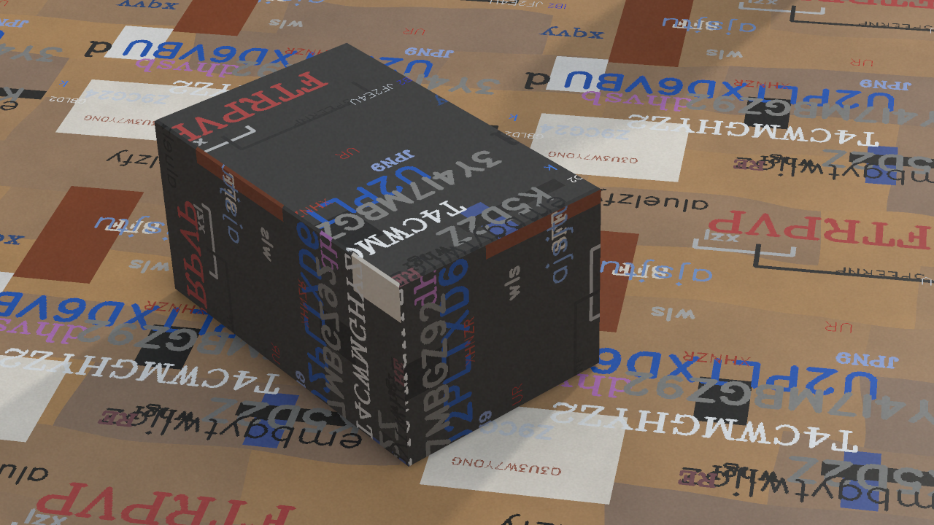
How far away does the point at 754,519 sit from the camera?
2.084ft

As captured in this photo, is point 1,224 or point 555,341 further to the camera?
point 1,224

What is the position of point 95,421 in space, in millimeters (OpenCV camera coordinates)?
(-119, 51, 683)

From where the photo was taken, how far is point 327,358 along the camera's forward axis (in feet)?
2.209

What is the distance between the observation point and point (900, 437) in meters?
0.666

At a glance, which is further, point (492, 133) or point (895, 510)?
point (492, 133)

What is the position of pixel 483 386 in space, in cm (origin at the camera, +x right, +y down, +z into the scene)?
(0.5, 3.9, 66.6)

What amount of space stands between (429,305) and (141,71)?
286 millimetres

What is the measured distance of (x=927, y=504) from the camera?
639 mm

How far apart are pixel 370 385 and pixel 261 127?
99mm

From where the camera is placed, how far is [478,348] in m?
0.657

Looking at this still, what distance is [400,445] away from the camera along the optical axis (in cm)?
65.7

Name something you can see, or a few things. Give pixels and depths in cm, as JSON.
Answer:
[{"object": "box", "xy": [383, 246], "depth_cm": 63.8}]

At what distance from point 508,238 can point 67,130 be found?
261 millimetres

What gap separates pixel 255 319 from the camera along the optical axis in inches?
27.67

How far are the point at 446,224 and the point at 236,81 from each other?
244 millimetres

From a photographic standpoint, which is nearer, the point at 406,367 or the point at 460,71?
the point at 406,367

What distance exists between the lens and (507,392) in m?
0.675
